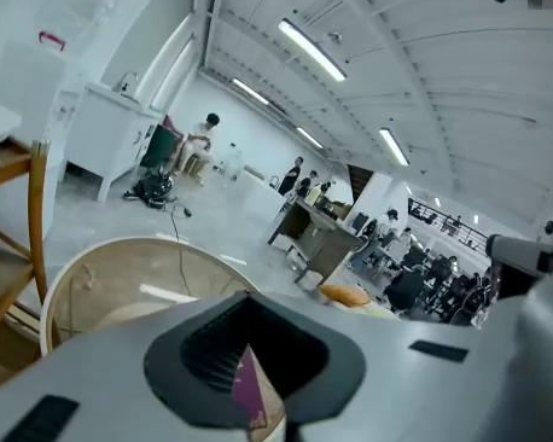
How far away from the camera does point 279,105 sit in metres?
4.762

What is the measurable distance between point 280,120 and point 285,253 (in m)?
4.323

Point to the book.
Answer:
(250, 389)

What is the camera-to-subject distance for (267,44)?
2440 mm

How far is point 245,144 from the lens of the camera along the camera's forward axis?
5.168 m

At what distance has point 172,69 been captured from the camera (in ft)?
8.029

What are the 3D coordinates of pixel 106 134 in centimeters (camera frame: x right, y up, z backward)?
(-119.9, 59.7, -86.3)

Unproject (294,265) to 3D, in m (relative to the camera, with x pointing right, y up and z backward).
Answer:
(0.245, -0.605, -2.511)

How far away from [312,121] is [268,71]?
208.3 centimetres

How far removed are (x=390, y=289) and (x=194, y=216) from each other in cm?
324.8

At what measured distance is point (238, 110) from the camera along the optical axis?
15.638 ft

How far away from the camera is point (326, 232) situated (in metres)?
2.034

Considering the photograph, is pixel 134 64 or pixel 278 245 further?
pixel 278 245

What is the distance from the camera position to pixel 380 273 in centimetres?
440.5

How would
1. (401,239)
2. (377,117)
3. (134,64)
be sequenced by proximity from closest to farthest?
(134,64)
(377,117)
(401,239)

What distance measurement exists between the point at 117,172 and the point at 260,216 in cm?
280.5

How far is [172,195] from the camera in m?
1.959

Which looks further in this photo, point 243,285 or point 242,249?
point 242,249
